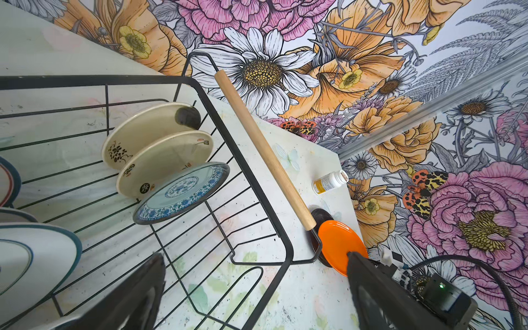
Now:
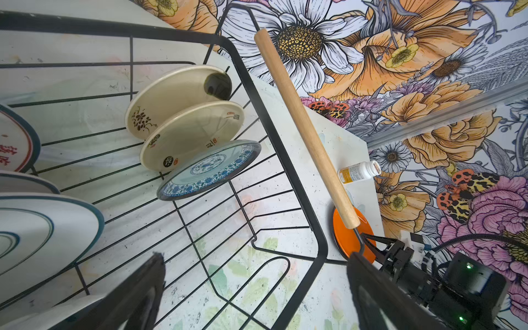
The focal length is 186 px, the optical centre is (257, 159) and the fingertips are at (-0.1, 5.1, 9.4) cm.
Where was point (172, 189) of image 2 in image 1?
[148, 213]
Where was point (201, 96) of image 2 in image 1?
[174, 126]
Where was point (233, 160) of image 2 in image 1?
[206, 181]
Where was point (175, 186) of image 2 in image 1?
[152, 210]
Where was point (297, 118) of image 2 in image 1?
[254, 139]
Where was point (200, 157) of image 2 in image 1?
[170, 180]
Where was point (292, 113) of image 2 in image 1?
[250, 135]
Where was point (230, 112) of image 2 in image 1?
[199, 139]
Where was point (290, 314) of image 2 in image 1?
[259, 311]
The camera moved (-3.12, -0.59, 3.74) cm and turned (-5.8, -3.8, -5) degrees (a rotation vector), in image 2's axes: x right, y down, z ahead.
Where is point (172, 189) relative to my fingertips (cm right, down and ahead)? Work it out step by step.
Same point in image 1: (148, 213)
Lens distortion: small, but non-square pixels can throw off triangulation
Depth ~ 24.7 cm
Right of the camera ~ -11.4 cm
Down from the camera ~ 3.8 cm
Offset = (right, down, depth) - fingertips = (-11.4, 3.8, 24.7) - (-0.1, 5.1, 9.4) = (-11.3, -1.3, 15.3) cm
Between the fingers? no
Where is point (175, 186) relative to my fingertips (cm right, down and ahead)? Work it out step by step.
Same point in image 1: (152, 210)
Lens distortion: small
With the camera's turn undone = (152, 210) rotated by (5.8, 3.8, 5) degrees = (167, 181)
Shift in x = 167 - 175 = -8 px, too small to triangulate
Depth ~ 25.1 cm
Right of the camera ~ -11.0 cm
Down from the camera ~ 3.5 cm
Offset = (right, down, depth) - fingertips = (-11.0, 3.5, 25.1) - (-0.1, 5.1, 9.4) = (-10.9, -1.6, 15.7) cm
Between the fingers? no
